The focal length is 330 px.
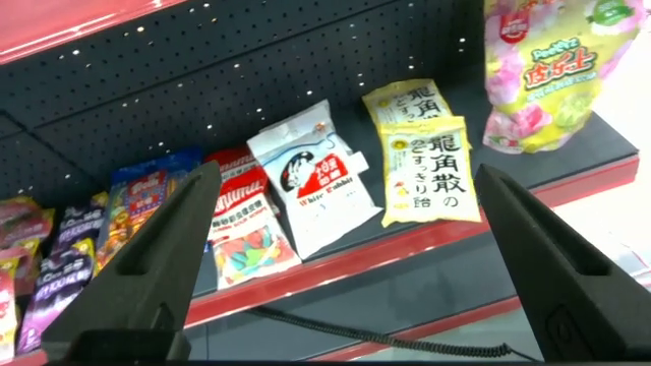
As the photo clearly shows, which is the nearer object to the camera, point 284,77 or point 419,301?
point 284,77

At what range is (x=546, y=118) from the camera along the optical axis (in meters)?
0.456

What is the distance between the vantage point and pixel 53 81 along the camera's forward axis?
0.486 meters

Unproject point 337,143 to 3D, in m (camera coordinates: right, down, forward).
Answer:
(0.019, -0.075, 0.522)

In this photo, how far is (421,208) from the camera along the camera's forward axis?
0.460 meters

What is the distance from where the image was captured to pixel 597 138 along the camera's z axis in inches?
19.26

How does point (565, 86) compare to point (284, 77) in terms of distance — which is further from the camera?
point (284, 77)

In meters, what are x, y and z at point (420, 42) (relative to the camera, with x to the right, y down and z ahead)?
(0.162, -0.254, 0.563)

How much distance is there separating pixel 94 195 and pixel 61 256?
0.128m

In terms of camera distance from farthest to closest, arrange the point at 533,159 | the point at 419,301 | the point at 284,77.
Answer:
the point at 419,301 → the point at 284,77 → the point at 533,159

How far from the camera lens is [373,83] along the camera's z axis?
23.80 inches

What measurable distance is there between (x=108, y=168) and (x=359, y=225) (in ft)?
1.557

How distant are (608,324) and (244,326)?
0.863 metres

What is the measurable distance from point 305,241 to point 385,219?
0.118 meters

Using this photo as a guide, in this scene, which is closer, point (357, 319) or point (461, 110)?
point (461, 110)

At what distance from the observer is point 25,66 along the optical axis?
0.463m

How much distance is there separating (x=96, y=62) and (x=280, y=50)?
0.870ft

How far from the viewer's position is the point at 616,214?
0.887 meters

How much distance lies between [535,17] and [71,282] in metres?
0.745

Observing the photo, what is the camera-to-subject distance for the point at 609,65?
41.0 centimetres

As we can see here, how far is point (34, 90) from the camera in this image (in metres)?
0.490

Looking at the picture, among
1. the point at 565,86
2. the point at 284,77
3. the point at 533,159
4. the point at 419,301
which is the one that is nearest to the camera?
the point at 565,86

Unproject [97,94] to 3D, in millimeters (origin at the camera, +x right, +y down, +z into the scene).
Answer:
(-349, -152, 512)
